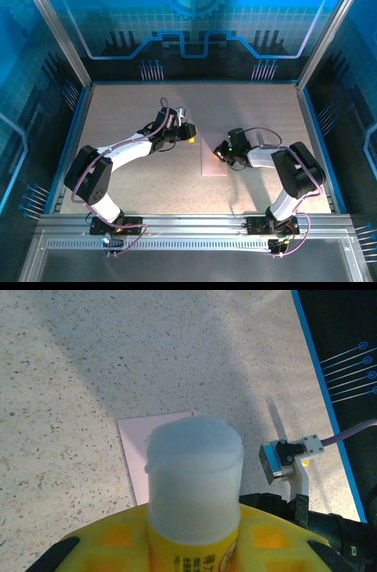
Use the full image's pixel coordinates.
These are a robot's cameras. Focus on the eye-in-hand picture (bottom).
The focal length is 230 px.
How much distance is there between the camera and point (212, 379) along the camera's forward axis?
314 millimetres

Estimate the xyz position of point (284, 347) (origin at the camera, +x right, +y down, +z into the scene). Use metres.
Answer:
(0.200, -0.175, 0.476)

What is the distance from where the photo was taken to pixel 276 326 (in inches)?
18.72

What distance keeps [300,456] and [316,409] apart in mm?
333

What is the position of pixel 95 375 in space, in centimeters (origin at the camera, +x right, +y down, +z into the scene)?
(-8.7, -5.2, 21.4)

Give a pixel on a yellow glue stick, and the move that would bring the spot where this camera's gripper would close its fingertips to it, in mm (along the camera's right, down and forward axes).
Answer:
[194,478], offset (0, -24, -45)

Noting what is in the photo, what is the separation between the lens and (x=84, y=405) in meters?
0.202

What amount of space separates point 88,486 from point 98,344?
0.445 ft

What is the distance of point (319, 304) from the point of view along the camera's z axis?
1.949 feet

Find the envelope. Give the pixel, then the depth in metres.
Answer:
(134,454), 0.221 metres

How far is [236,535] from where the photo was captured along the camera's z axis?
0.065m

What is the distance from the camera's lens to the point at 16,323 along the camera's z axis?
18.3cm

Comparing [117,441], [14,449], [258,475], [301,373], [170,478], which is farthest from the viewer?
[301,373]

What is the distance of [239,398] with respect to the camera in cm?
34.2

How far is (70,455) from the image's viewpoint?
0.187 metres

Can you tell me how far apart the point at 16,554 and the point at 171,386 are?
20.1 cm

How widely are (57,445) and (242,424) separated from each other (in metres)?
0.237

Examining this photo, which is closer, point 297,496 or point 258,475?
point 297,496

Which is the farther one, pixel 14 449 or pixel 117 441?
pixel 117 441
